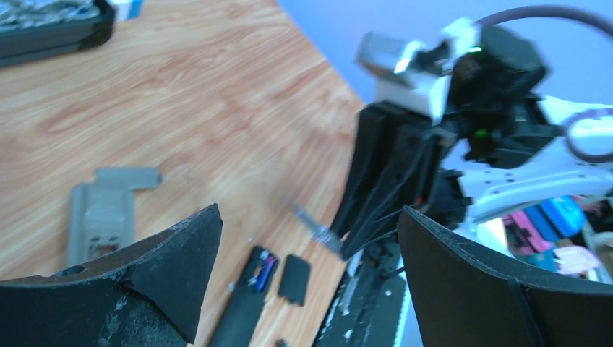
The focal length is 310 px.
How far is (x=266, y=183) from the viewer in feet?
1.44

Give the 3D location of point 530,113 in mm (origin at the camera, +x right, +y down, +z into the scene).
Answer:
(225, -65, 318)

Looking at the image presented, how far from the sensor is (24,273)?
240 millimetres

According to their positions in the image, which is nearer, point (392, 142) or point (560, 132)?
point (392, 142)

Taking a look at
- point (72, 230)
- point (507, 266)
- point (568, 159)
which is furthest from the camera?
point (568, 159)

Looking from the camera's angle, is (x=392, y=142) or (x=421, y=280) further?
(x=392, y=142)

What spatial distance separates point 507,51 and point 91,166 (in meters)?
0.39

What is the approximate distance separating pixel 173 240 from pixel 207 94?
386 millimetres

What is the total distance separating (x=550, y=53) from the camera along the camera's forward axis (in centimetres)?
57.3

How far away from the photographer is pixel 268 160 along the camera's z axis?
0.46 metres

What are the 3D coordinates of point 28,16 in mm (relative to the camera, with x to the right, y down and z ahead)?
(-267, -151, 292)

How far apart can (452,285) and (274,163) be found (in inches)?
15.26

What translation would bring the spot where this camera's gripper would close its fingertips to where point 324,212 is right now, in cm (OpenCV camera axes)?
(2.0, 3.9, 33.5)

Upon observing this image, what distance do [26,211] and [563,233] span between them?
3189 millimetres

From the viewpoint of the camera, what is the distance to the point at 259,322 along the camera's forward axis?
341 millimetres

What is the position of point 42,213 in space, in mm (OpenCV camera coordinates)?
(-230, 32, 264)

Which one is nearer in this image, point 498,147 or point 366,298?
point 498,147

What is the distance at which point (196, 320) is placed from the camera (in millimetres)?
117

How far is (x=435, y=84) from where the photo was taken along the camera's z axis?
0.23 m

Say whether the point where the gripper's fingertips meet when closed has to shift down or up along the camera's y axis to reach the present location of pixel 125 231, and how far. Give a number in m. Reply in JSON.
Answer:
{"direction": "down", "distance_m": 0.032}

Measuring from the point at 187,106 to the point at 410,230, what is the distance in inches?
14.38

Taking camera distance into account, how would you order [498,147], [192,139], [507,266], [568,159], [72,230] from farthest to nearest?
[568,159] → [192,139] → [498,147] → [72,230] → [507,266]

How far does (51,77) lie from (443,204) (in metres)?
0.51

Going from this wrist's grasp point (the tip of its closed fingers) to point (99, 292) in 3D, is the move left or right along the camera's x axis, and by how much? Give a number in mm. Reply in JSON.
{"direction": "left", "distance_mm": 41}

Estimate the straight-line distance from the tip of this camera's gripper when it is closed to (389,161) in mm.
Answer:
121

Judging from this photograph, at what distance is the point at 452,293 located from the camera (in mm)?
92

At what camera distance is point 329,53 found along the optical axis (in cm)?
73.6
